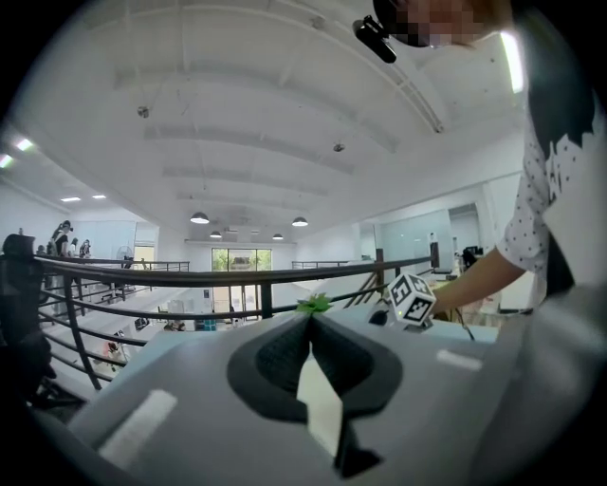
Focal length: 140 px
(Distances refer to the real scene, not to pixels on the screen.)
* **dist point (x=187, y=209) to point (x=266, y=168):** 4.26 meters
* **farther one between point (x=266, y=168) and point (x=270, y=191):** Point (x=270, y=191)
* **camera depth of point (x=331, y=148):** 3.41 meters
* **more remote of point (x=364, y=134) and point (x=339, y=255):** Point (x=339, y=255)
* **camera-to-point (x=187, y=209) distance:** 5.16 meters
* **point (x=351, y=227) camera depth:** 4.94 meters
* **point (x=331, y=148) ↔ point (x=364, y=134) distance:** 1.04 meters
